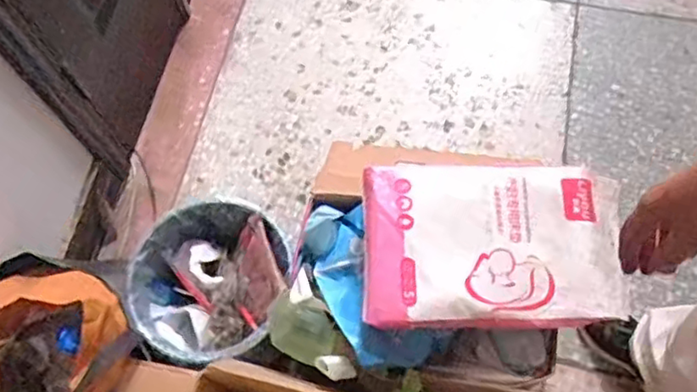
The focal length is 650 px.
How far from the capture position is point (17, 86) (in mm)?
1112

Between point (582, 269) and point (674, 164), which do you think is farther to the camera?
point (674, 164)

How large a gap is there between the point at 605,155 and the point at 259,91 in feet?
2.41

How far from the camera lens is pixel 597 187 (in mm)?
898

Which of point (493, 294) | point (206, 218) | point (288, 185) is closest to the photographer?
point (493, 294)

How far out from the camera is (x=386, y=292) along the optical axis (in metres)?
0.82

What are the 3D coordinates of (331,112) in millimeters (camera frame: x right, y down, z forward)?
(-35, -178, 1387)

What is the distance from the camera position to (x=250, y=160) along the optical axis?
4.439ft

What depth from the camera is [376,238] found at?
839 millimetres

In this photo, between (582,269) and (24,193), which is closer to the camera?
(582,269)

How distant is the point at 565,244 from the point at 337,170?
0.41m

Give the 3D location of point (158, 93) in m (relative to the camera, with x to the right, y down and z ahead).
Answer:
(-0.435, -0.234, 1.487)

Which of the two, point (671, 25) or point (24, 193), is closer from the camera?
point (24, 193)

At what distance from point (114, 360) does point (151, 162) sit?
542 millimetres

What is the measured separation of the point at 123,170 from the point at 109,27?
0.28 meters

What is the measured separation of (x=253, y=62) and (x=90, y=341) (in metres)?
0.76

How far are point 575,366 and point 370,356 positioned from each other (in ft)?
1.65

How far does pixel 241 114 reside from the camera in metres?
1.39

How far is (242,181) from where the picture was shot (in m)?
1.33

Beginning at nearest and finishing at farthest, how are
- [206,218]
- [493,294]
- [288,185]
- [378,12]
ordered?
[493,294]
[206,218]
[288,185]
[378,12]

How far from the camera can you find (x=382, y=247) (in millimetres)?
832

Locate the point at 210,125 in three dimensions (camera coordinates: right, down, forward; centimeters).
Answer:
(-29.2, -15.0, 137.6)

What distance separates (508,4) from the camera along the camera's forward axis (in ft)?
4.84
